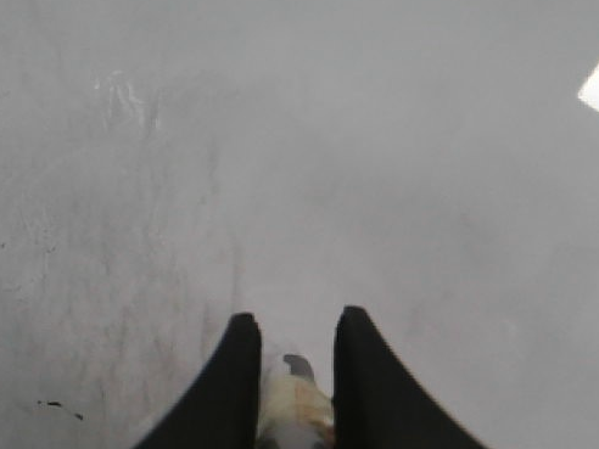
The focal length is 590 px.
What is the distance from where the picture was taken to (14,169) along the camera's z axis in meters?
0.259

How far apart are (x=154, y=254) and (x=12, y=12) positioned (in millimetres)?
141

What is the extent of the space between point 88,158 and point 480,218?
0.523 ft

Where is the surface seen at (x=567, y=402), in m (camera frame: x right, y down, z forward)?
(0.083, 0.055, 0.190)

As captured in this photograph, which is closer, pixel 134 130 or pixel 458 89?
pixel 458 89

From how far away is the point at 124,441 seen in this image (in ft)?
0.738

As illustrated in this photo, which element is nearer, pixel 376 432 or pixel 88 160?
pixel 376 432

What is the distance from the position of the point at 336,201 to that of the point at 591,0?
0.112 metres

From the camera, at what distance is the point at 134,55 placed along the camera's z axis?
253 mm

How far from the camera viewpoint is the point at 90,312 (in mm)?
238

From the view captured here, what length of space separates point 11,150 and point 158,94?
0.239ft

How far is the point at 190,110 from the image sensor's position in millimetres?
241

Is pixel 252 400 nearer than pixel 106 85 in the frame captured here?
Yes

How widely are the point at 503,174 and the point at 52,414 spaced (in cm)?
19.0

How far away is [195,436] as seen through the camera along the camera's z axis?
0.074 m

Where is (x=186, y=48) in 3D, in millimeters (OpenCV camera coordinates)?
(-47, -74, 246)

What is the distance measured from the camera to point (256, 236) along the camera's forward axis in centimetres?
22.5

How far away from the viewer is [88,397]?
23.2 cm

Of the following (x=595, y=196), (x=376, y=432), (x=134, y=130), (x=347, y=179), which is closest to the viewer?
(x=376, y=432)

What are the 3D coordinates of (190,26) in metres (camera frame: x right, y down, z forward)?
(-0.046, -0.084, 0.248)

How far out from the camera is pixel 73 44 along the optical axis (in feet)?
0.860

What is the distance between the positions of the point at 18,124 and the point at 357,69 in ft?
0.499

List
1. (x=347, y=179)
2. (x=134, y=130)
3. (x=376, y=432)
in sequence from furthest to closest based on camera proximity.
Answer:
(x=134, y=130) > (x=347, y=179) > (x=376, y=432)
